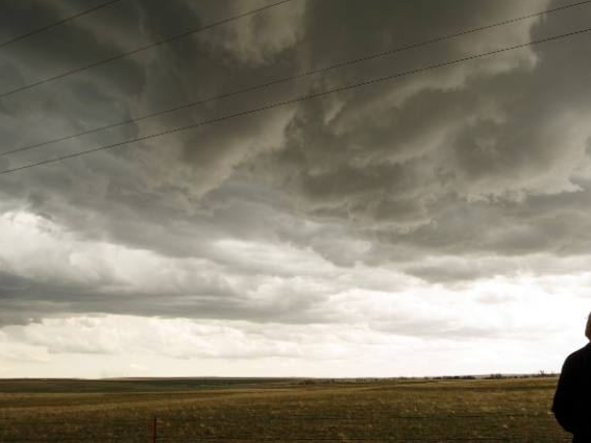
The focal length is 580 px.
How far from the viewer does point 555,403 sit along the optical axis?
4.51 metres

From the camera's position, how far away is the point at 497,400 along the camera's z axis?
46688 millimetres

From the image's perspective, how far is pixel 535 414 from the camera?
3148 cm

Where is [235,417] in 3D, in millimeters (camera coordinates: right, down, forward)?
(-4135, 14513, 43295)

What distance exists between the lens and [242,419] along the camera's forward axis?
40942mm

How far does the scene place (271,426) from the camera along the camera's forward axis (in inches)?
1332

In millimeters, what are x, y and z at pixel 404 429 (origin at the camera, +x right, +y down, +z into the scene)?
(5457, 10562, 27779)

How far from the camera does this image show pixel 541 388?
6880 centimetres

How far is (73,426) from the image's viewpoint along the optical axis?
129 ft

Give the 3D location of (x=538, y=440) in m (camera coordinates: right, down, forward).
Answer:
(9.78, 8.97, 21.24)

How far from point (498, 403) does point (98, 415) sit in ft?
104

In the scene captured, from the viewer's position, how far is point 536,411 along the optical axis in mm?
33836

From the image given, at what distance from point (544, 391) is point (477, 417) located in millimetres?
34112

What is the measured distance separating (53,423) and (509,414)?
30.8m

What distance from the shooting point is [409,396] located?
57121 mm
